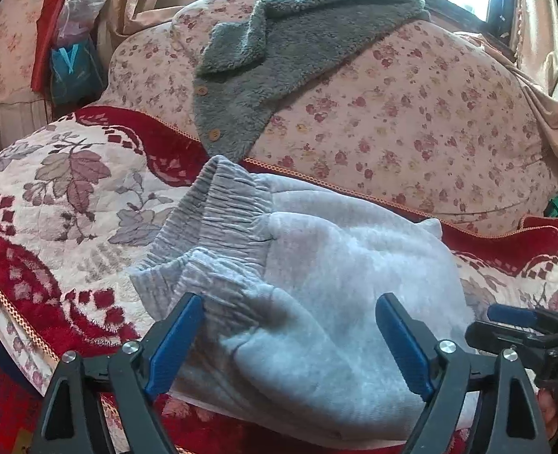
Find the dark grey fuzzy cardigan. Give the pixel, then the depth in inches.
Answer:
<290, 59>, 17 inches
What depth does the camera see the surface at <249, 143> at? Use inches. Roughly is fine.
Answer:
Its depth is about 19 inches.
Farther one, the surface at <345, 335> or the pink floral quilt roll at <430, 139>?
Answer:
The pink floral quilt roll at <430, 139> is more distant.
